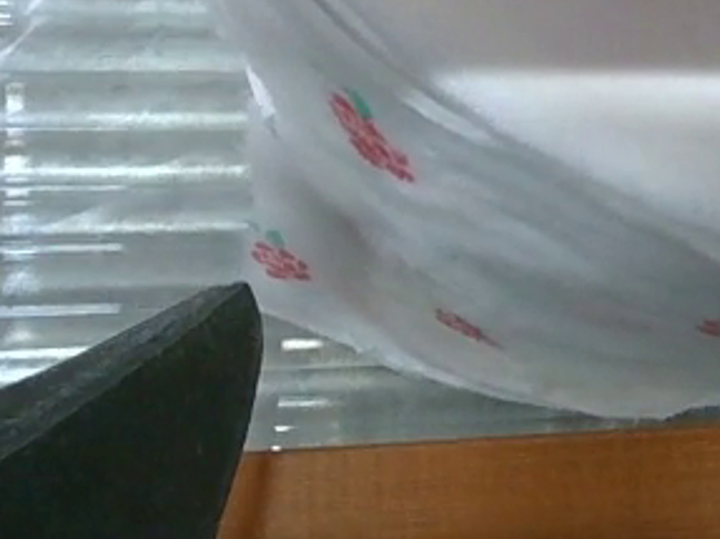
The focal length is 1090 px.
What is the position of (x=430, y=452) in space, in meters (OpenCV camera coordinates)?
(0.011, 0.028, 0.170)

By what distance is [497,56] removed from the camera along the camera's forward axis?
78mm

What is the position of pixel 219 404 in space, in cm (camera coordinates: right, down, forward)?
(-1.6, 1.7, 14.2)

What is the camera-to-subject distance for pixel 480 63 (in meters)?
0.078

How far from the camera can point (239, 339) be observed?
0.494 ft

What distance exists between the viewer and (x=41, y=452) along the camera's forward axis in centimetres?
10.1

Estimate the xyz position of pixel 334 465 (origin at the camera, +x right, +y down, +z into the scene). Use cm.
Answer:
(-0.3, 2.9, 17.0)

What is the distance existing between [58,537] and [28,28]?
12.7 centimetres

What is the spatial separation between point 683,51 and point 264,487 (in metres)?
0.112

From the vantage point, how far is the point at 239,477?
17.1 cm

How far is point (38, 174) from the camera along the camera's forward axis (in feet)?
0.668

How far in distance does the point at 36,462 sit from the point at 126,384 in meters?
0.017

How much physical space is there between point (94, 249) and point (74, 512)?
99mm

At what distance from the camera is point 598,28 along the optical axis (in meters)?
0.077

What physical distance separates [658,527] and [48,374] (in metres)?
0.096

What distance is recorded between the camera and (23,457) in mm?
99

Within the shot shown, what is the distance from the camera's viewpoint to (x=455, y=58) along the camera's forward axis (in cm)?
7.8

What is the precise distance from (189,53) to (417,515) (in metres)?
0.094
